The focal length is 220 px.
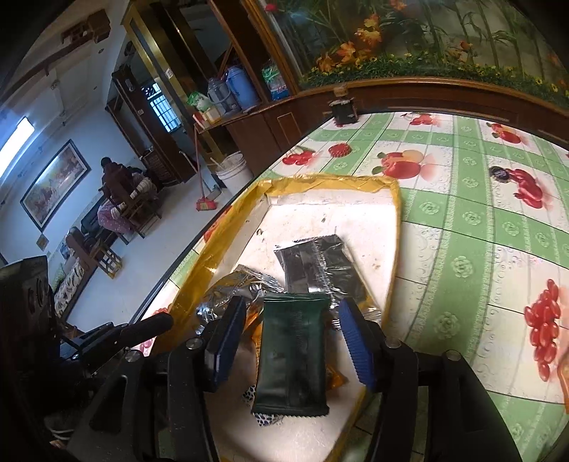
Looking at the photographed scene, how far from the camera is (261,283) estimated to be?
8.01 inches

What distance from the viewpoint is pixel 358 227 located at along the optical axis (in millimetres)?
224

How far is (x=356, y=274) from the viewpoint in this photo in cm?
17.5

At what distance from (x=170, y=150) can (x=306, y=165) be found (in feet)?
11.737

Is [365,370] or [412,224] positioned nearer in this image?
[365,370]

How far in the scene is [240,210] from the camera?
0.265 metres

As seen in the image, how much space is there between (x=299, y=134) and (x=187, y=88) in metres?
1.186

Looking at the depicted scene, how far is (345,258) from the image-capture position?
0.185 m

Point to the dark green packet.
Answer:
[292, 355]

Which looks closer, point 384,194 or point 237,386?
point 237,386

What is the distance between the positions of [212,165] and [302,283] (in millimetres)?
2269

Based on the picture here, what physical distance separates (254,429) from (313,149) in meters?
0.438

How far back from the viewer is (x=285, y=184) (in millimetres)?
270

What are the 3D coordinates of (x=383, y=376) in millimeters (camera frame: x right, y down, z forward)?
(33, 47, 62)

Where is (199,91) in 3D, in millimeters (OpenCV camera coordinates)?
(-831, -1408, 1513)

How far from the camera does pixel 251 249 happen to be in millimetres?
266

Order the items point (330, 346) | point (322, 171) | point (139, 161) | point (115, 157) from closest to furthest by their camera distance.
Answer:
point (330, 346) < point (322, 171) < point (115, 157) < point (139, 161)

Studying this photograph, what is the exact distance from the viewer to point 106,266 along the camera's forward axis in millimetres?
2293
